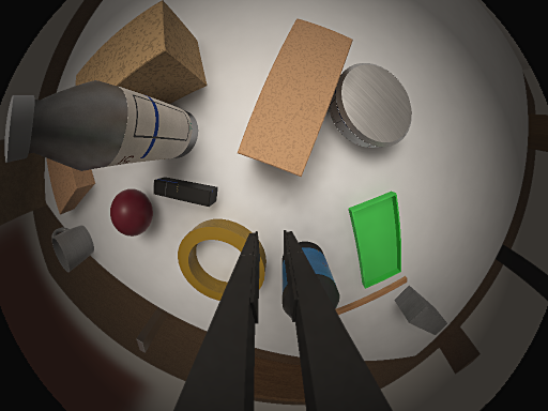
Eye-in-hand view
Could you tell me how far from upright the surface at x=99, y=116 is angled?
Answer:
23 deg
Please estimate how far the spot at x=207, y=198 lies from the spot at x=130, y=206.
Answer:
0.090 meters
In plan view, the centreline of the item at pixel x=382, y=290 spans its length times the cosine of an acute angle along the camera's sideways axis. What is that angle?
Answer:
24 deg
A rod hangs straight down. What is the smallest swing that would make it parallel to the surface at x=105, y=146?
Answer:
1 deg
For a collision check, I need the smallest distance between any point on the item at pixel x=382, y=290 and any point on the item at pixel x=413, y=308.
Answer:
0.020 meters
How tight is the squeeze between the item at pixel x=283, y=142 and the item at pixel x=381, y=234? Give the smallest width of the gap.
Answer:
0.073 meters
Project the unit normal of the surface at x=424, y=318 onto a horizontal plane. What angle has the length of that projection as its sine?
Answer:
0 deg
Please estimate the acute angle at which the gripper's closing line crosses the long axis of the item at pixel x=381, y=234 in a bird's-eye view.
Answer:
71 deg
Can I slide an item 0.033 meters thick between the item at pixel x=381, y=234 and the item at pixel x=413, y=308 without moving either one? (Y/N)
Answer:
Y
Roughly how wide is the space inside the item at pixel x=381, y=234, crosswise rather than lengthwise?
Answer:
0.056 meters
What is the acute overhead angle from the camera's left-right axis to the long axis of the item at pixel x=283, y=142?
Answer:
69 deg
